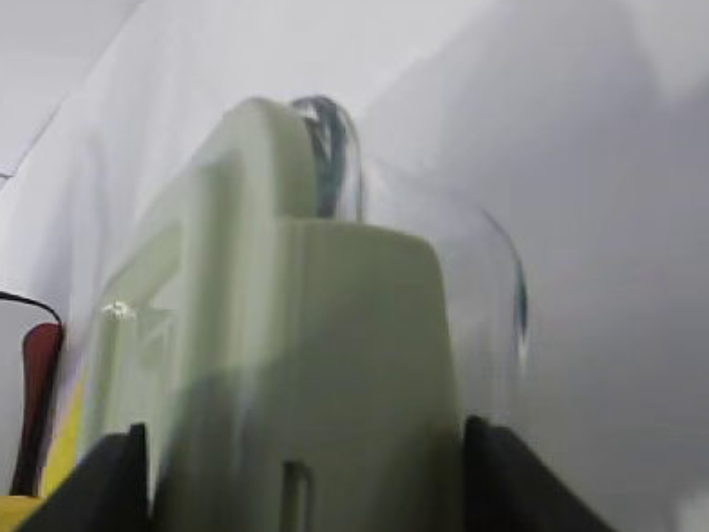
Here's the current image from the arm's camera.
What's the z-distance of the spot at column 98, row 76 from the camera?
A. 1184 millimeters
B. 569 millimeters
B. 569 millimeters
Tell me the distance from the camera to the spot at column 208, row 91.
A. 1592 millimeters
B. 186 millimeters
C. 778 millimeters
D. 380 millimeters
D. 380 millimeters
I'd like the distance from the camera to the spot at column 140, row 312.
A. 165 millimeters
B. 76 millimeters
A. 165 millimeters
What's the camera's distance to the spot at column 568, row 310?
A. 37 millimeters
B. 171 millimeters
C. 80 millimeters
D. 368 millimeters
B. 171 millimeters
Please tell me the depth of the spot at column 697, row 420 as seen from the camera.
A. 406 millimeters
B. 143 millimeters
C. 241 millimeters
B. 143 millimeters
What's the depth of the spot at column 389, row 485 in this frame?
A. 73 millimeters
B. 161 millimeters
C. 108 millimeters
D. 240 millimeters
C. 108 millimeters
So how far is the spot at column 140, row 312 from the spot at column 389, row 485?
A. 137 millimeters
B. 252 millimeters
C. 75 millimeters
C. 75 millimeters
